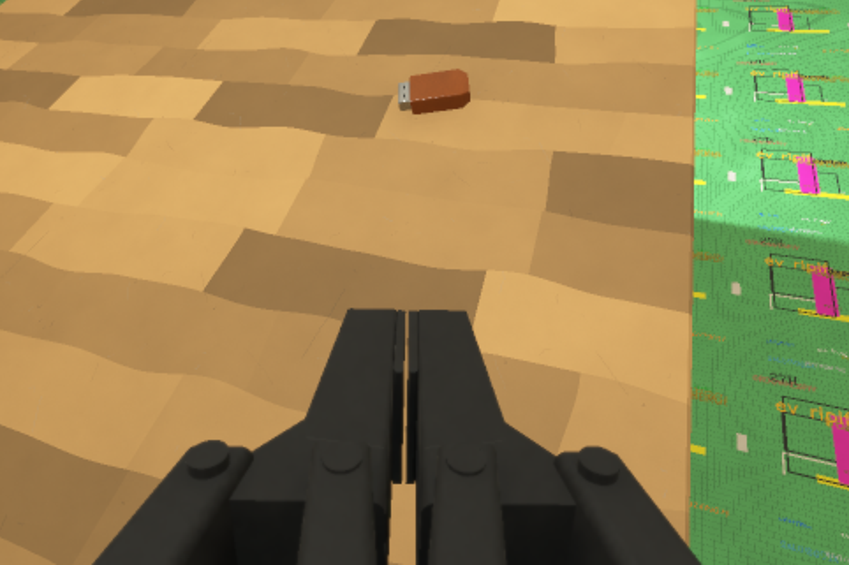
Q: Relative to the hand, does the plug fall on the left or right?
A: Right
Q: Compute the x-y correction (gripper frame, no approach) needed to point the gripper at pixel (617,403).
A: Right by 8.8 centimeters, down by 8.1 centimeters
Q: Does aligning the hand with pixel (60,148) involve moving right?
A: No
Q: how far is the plug in front of gripper along the direction its pointing
A: 26.7 centimeters
Q: What's the gripper-frame vertical offset between the gripper's line and the plug?
A: Up by 3.6 centimeters
Q: Right or left: which way to slide the gripper toward pixel (317,198)?
A: Left
Q: Would the gripper still be short of pixel (617,403) after advancing 6 centimeters in the direction it points?
A: Yes
